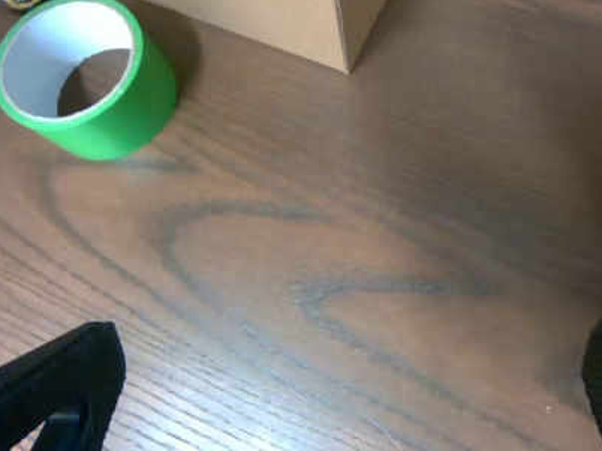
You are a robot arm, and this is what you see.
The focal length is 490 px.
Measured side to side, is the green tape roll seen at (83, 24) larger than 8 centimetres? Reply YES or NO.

YES

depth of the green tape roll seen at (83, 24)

30.4 centimetres

